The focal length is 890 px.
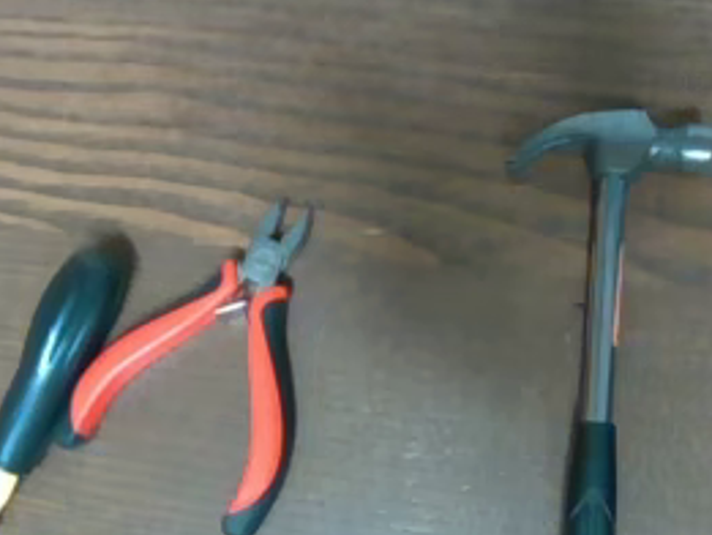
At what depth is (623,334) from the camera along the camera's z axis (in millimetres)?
284

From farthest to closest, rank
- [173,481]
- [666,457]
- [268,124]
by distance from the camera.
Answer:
1. [268,124]
2. [173,481]
3. [666,457]

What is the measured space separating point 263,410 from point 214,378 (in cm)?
2.5

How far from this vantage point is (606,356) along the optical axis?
279mm

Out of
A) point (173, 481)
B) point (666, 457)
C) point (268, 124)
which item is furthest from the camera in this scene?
point (268, 124)

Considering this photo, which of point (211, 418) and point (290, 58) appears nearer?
point (211, 418)

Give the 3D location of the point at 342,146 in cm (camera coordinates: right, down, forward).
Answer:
(-0.4, -4.2, 31.2)

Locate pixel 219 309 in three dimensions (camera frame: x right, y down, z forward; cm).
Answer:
(-4.5, 1.4, 30.0)

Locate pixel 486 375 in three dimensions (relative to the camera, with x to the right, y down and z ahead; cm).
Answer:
(4.3, 3.5, 28.7)

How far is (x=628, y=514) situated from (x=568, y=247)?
88mm

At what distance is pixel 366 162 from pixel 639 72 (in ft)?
0.326

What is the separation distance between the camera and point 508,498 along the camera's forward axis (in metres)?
0.277

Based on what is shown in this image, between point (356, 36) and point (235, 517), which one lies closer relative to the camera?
point (235, 517)

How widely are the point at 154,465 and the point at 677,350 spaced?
0.176 m

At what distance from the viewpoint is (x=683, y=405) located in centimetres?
27.5

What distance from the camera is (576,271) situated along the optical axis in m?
0.290

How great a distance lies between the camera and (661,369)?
0.914 ft

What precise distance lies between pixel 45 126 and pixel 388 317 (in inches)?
5.73

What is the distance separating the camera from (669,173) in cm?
29.2

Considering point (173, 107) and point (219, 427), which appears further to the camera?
point (173, 107)

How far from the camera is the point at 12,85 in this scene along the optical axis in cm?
33.8

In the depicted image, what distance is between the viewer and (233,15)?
331 mm

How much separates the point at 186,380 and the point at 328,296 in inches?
2.18
